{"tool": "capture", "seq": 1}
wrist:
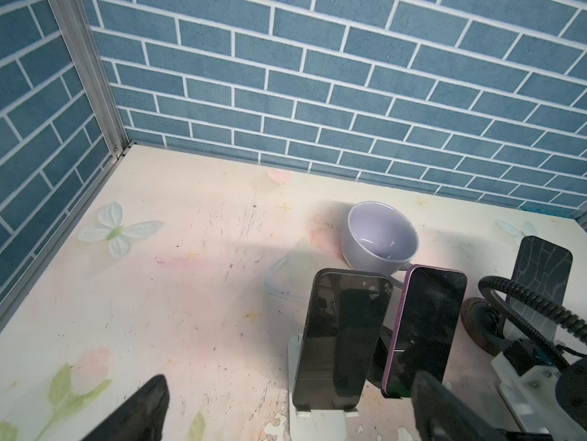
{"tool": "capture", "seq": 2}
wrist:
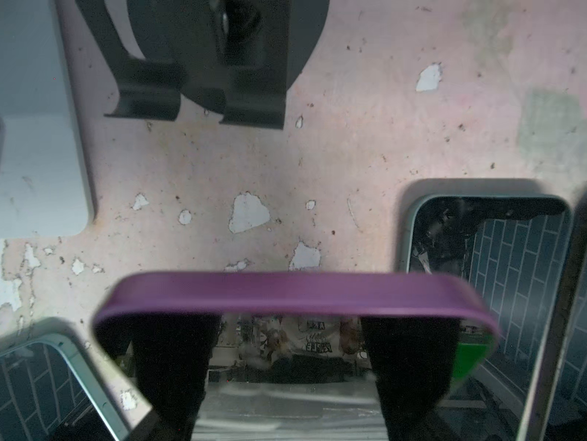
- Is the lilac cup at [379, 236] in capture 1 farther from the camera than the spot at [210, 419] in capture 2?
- Yes
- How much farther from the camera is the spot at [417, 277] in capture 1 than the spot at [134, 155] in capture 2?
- 14.7 centimeters
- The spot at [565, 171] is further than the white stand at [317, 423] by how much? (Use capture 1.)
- Around 34.7 centimeters
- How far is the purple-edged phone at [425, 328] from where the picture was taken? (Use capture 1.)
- Around 27.3 centimeters
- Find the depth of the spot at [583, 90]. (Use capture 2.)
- Around 11.8 centimeters
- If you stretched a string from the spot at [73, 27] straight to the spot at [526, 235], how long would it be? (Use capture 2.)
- Around 22.1 centimeters
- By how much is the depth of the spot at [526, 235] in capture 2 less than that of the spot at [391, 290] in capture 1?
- 10.2 centimeters
